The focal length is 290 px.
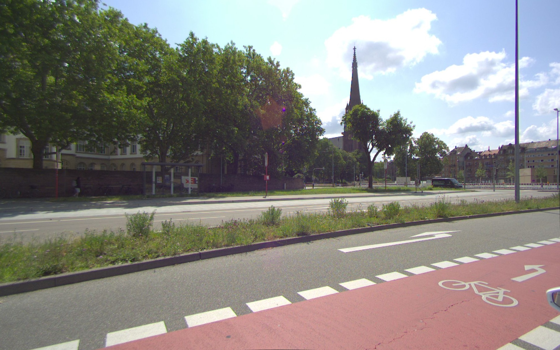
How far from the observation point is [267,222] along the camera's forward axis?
7.92 m

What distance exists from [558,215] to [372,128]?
27777 millimetres

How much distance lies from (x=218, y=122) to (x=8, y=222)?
2017cm

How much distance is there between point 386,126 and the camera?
36.5 metres

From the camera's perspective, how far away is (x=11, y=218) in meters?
11.9

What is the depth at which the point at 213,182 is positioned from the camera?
36303mm

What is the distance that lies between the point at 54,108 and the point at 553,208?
2977 cm

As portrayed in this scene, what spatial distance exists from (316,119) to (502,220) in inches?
1612

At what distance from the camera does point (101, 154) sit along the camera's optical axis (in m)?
61.2

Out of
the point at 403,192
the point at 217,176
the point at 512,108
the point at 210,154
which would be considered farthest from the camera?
the point at 210,154

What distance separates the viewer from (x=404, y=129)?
36.7 metres

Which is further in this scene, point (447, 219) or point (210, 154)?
point (210, 154)

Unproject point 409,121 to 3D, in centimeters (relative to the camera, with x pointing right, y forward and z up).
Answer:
(1629, 3686, 690)

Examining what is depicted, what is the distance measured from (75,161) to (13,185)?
4047 cm

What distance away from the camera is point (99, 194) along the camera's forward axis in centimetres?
2264

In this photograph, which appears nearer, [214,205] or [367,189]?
[214,205]

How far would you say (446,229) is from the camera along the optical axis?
8.10 metres

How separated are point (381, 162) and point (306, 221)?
27.4 m

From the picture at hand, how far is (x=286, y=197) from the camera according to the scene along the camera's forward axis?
74.0 ft

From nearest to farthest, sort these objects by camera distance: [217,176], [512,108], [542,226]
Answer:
[542,226] < [512,108] < [217,176]

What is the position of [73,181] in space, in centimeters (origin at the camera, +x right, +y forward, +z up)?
(-1614, 2225, -32)

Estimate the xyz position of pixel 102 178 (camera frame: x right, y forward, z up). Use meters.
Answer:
(-16.19, 25.85, -0.16)

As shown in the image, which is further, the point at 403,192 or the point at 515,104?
the point at 403,192
